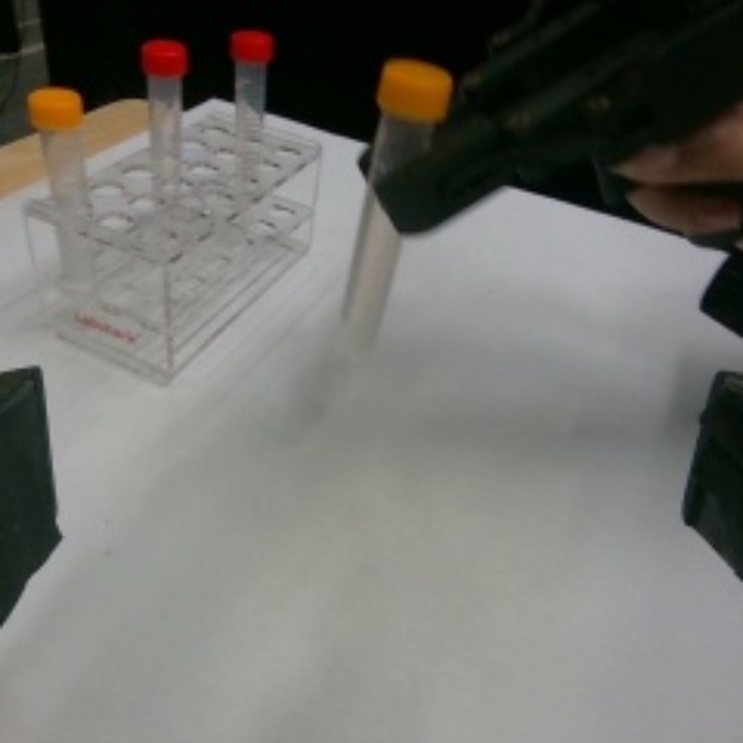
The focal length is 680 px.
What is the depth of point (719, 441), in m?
0.085
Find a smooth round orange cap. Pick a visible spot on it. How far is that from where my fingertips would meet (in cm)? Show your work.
Where the fingertips would meet: at (363, 417), depth ≈ 11.4 cm
Smooth round orange cap: at (413, 97), depth ≈ 19.8 cm
Ahead = object depth − fingertip depth = 19.8 − 11.4 = 8.4 cm
Right of the fingertips ≈ 2.2 cm
Down from the fingertips ≈ -8.9 cm
Straight-line distance = √(ahead² + right² + down²) = √(8.4² + 2.2² + (-8.9)²) = 12.4 cm
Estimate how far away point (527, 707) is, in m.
0.228
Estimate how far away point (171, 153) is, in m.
0.356
